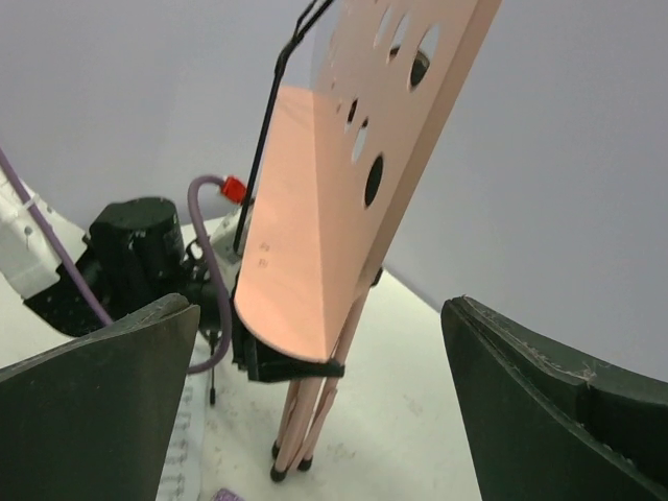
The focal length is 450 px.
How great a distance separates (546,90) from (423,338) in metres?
0.440

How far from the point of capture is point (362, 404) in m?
0.665

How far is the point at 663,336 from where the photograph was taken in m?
0.587

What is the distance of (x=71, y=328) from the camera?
0.399m

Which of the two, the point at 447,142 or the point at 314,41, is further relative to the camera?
the point at 314,41

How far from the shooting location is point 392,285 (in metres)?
0.920

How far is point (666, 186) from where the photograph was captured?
1.782 ft

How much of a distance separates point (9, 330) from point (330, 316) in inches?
27.14

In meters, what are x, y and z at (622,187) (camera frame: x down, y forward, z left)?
(-0.081, 0.580, -0.369)

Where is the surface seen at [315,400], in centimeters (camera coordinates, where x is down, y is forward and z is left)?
(15.2, 45.9, 1.9)

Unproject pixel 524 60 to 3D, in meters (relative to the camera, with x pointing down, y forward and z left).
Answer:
(-0.269, 0.639, -0.268)

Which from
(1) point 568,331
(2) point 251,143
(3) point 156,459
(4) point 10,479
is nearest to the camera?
(4) point 10,479

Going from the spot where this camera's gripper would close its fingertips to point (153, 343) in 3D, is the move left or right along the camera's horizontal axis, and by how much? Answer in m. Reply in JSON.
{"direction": "left", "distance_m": 0.040}

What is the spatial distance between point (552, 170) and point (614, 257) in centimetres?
14.3

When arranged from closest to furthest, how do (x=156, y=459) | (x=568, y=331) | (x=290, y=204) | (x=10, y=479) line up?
1. (x=10, y=479)
2. (x=156, y=459)
3. (x=290, y=204)
4. (x=568, y=331)

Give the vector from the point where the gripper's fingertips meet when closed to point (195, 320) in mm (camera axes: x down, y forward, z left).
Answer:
(6, 5, 42)

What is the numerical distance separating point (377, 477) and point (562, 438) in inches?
22.04

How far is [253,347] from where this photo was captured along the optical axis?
386 mm

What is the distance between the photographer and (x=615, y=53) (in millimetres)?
549

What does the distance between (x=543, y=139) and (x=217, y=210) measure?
688mm

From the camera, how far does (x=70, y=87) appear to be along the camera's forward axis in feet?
2.354

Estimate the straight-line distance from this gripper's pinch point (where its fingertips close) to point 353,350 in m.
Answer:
0.622

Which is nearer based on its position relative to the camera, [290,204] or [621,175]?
[290,204]

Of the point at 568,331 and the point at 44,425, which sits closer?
the point at 44,425

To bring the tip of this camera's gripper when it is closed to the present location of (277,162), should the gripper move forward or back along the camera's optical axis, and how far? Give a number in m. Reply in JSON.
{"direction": "forward", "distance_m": 0.156}

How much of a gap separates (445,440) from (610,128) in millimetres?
469

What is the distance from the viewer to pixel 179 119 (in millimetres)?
865
